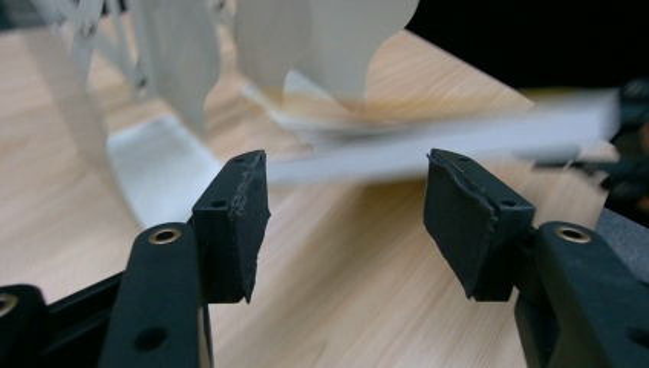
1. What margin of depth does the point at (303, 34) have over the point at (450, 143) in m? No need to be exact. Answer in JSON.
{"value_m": 0.09}
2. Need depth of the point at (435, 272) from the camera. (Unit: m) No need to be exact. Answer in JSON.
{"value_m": 0.27}
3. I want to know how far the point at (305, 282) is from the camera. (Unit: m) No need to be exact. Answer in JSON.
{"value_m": 0.24}
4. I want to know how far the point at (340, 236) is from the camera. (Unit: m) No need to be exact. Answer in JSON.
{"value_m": 0.27}
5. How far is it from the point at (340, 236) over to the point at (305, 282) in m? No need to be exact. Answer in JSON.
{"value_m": 0.05}
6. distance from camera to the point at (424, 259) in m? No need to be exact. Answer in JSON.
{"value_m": 0.27}
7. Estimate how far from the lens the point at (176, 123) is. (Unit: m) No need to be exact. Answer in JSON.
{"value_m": 0.31}
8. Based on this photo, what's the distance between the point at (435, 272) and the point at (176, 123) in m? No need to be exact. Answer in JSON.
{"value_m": 0.27}
